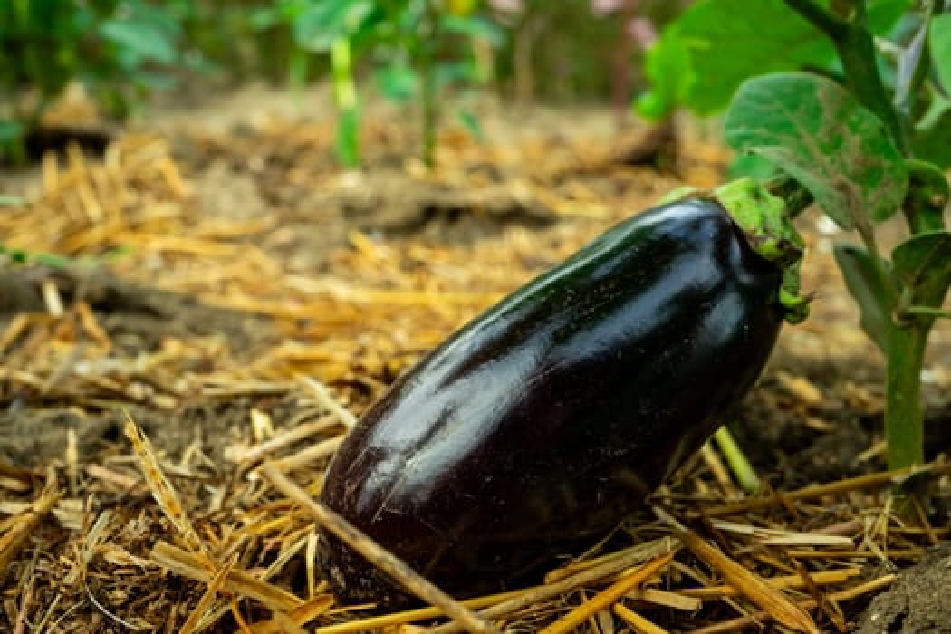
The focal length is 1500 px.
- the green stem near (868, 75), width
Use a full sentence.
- For the green stem near (868, 75), the width is 0.4 inches.
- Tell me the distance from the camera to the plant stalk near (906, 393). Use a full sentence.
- The distance from the camera to the plant stalk near (906, 393) is 20.7 inches.
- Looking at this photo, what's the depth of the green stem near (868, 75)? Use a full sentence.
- Looking through the camera, the green stem near (868, 75) is about 20.1 inches away.
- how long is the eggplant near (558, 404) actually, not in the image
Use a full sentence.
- At full length, the eggplant near (558, 404) measures close to 7.2 inches.
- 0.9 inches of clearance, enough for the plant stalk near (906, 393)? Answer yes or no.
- Yes.
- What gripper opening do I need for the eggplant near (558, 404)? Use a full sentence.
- Edge to edge, the eggplant near (558, 404) spans 3.1 inches.
